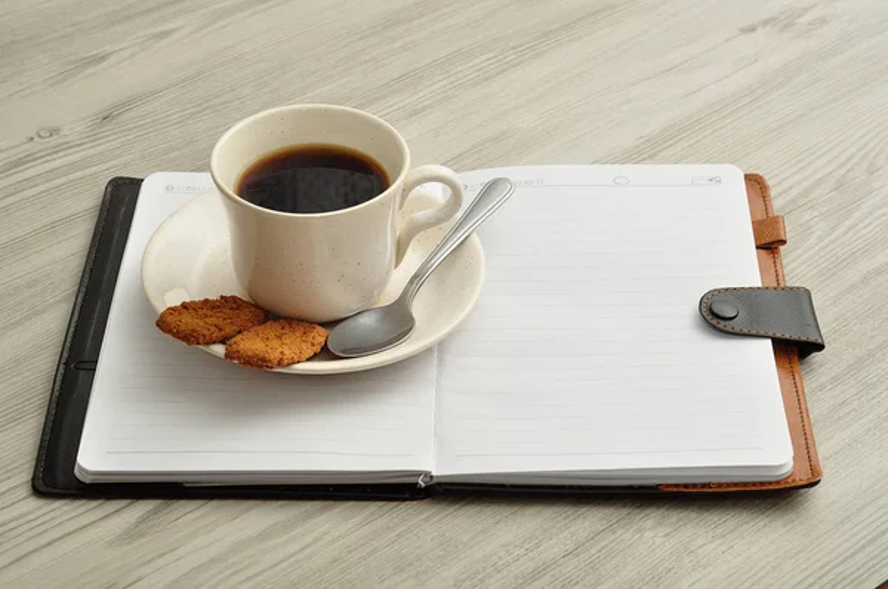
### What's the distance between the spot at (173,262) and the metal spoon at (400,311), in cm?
about 10.3 cm

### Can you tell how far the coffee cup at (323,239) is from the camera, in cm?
about 59.4 cm

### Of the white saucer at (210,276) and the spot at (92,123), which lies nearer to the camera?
the white saucer at (210,276)

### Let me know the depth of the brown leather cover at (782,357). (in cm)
about 63.3 cm

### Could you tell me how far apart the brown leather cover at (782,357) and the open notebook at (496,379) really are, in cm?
about 12.4 cm

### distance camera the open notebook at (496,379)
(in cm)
about 61.9 cm

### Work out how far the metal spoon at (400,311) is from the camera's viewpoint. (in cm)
about 63.0 cm

